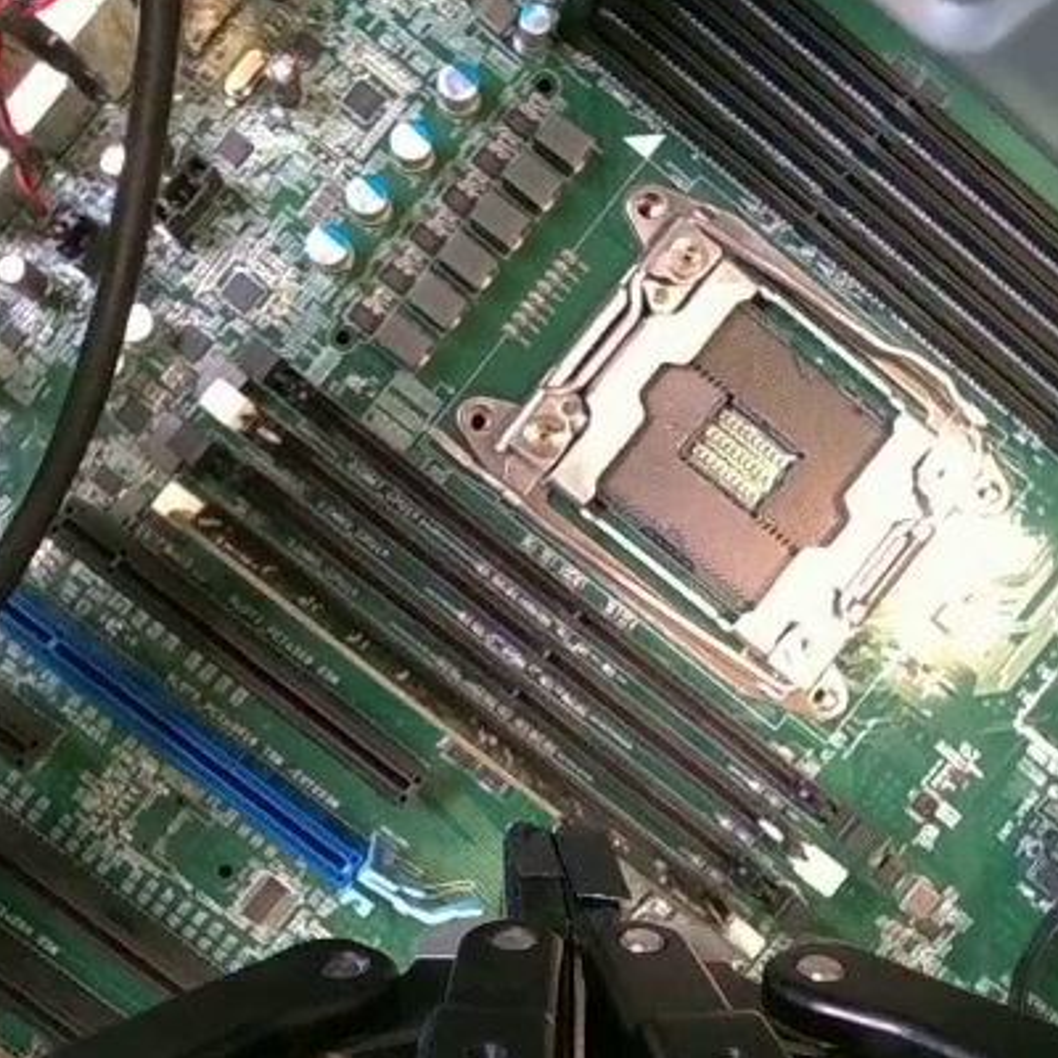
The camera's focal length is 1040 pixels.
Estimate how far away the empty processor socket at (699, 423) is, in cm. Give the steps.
Actual size ≈ 8.3 cm
Edges: (584, 336), (900, 576)
Apparent size = √((900 - 584)² + (576 - 336)²) = 397 px
Distance = focal length × actual size / apparent size = 1040 × 8.3 / 397 = 21.7 cm
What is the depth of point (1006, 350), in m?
0.219
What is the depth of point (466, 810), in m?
0.219
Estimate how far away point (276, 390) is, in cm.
20.3
